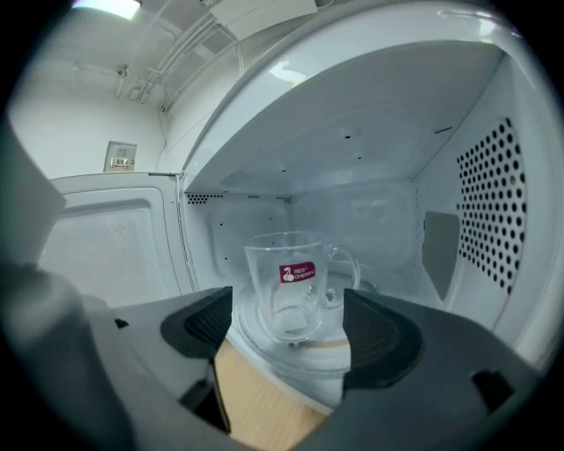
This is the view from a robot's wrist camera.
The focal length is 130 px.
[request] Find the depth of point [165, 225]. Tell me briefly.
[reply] Around 15.4 centimetres.
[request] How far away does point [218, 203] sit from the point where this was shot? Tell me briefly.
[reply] It's about 21.2 centimetres away.
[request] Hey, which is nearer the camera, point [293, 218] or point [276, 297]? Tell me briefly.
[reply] Point [276, 297] is the nearer one.
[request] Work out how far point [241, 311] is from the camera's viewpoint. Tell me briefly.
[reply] It's about 16.3 centimetres away.
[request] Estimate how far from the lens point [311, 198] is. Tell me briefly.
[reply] Maybe 32.3 centimetres.
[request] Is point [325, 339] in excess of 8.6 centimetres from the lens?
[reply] yes
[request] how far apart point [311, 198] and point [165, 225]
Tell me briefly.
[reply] About 30.0 centimetres, straight-line.
